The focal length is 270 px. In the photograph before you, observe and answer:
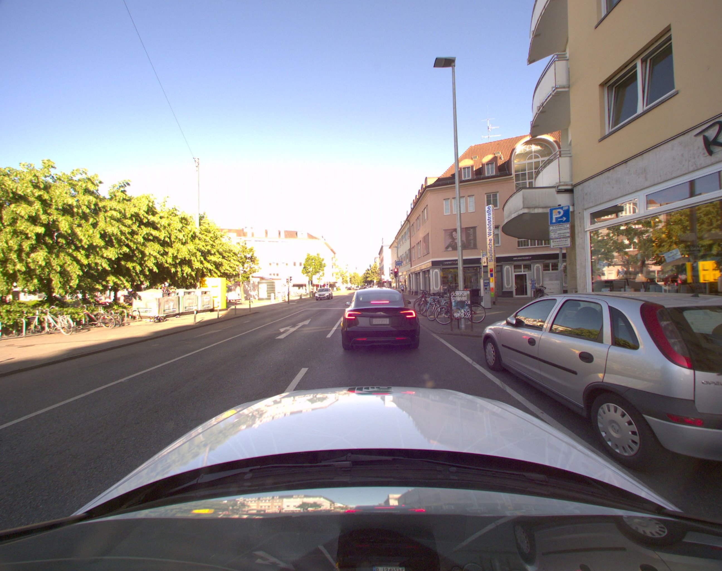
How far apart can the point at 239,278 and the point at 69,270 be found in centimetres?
2370

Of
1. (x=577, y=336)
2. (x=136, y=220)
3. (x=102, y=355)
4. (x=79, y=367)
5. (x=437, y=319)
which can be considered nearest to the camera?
(x=577, y=336)

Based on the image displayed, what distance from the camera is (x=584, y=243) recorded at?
8.23 metres

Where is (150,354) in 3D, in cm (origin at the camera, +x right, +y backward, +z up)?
(-547, -684, -176)

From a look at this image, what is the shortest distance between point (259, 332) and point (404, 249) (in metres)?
38.6

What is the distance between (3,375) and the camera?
18.8 feet

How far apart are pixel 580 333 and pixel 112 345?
11.7 meters

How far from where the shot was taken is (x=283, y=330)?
9.85 m

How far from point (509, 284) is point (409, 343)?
73.1ft

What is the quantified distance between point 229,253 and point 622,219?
2346cm

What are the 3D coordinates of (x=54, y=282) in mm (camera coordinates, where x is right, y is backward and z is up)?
(-12205, -10589, 40)

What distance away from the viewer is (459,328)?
8.75m

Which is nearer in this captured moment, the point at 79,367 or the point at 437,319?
the point at 79,367

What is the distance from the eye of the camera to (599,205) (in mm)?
7719

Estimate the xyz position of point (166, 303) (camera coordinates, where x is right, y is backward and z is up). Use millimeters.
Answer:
(-10754, -14538, -1017)

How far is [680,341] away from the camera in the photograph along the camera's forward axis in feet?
7.59

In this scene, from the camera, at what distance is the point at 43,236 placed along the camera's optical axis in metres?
10.4

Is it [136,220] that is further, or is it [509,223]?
[136,220]

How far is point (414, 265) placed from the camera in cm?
3713

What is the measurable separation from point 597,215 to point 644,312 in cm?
783

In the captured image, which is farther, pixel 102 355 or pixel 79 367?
pixel 102 355

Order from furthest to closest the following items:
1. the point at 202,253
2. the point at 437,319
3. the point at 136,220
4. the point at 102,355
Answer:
the point at 202,253
the point at 136,220
the point at 437,319
the point at 102,355

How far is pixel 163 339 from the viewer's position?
30.7 feet
